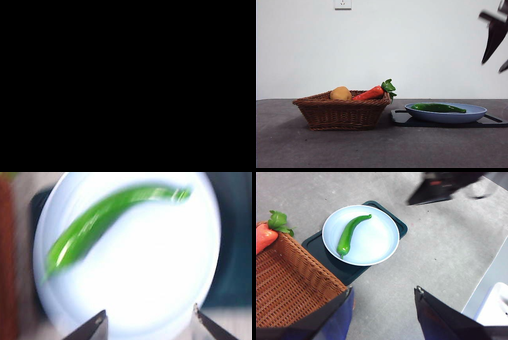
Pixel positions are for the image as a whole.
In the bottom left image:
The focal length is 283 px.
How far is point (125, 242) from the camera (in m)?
0.28
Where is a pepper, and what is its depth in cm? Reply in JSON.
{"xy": [104, 222], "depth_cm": 27.6}
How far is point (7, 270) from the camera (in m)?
0.33
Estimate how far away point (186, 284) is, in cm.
24.9
